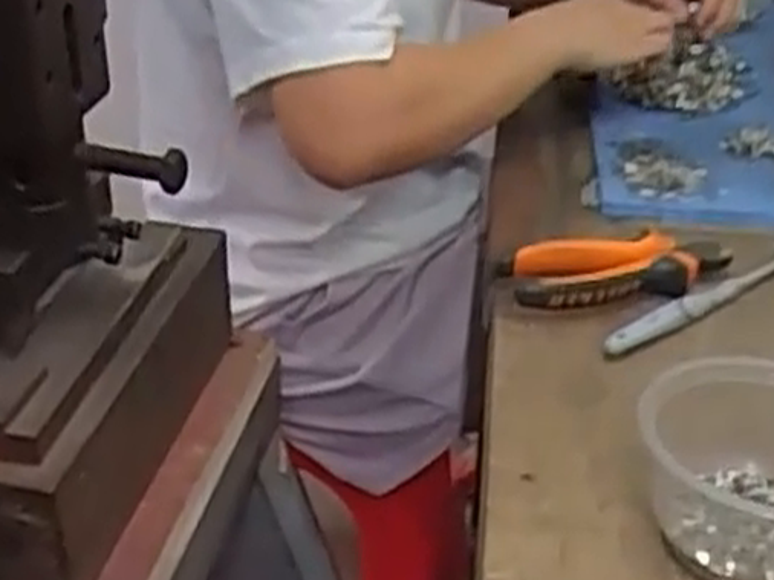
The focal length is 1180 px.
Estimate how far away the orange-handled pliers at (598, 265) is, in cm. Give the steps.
Opposite edges: (499, 276), (731, 251)
Physical span parallel to the image plane ≈ 14.2 cm
Span in pixels = √((731 - 499)² + (276 - 251)²) = 233 px
Depth = focal length · physical span / span in pixels = 1180 · 14.2 / 233 = 71.9 cm
